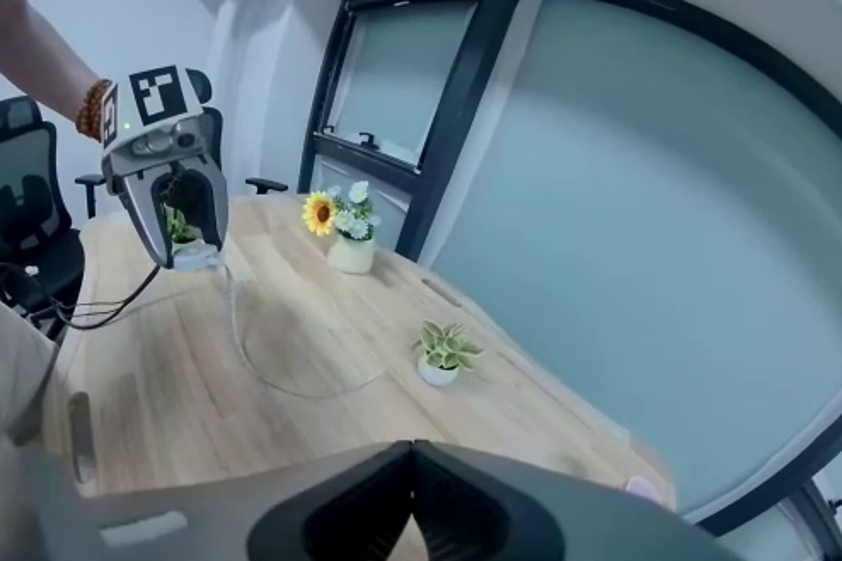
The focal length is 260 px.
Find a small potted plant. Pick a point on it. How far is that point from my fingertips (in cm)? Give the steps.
Where the fingertips would meet: pixel (396, 437), depth ≈ 10.7 cm
Small potted plant: pixel (444, 352), depth ≈ 33.6 cm
Ahead = object depth − fingertip depth = 33.6 − 10.7 = 22.9 cm
Right of the fingertips ≈ 4.8 cm
Down from the fingertips ≈ -0.5 cm
Distance = √(ahead² + right² + down²) = √(22.9² + 4.8² + (-0.5)²) = 23.4 cm
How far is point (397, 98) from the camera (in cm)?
90.6
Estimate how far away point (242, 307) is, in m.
0.378
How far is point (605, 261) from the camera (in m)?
0.644
